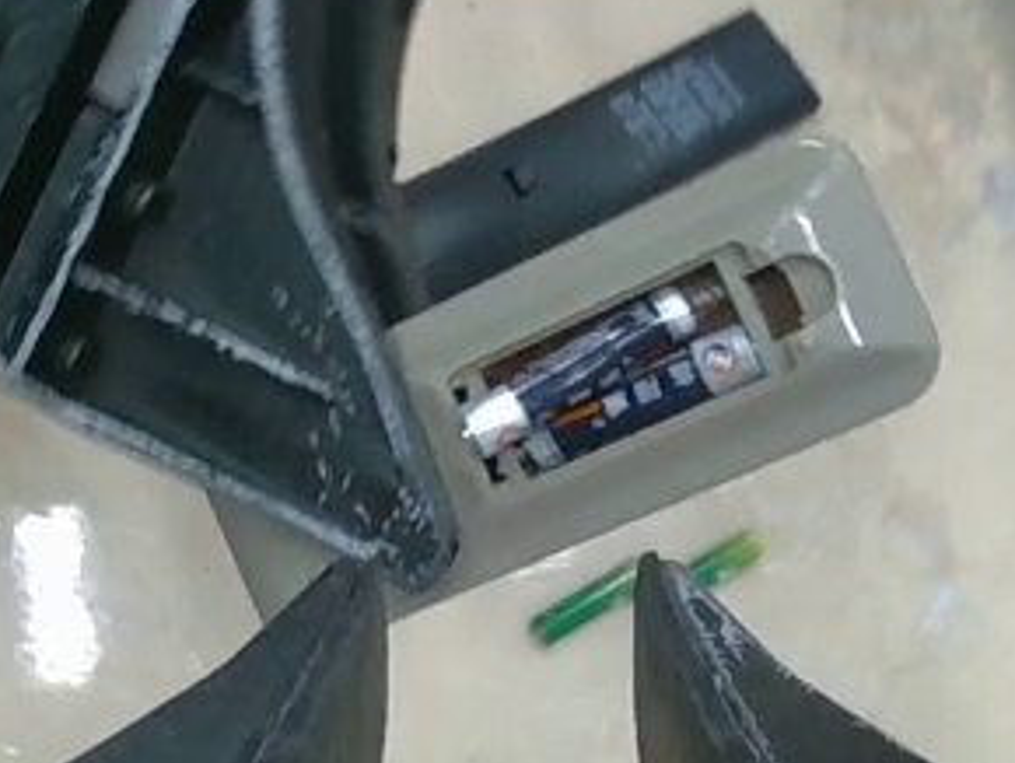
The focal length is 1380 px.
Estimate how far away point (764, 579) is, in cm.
45.3
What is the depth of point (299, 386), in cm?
23.3
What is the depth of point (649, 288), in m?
0.23
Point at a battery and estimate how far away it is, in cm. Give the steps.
Location: (719, 362)
Edges: (524, 450), (757, 347)
Size in the image = √((757 - 524)² + (450 - 347)²) = 255 px
Actual size ≈ 4.2 cm
Distance = focal length · actual size / size in the image = 1380 · 4.2 / 255 = 22.7 cm
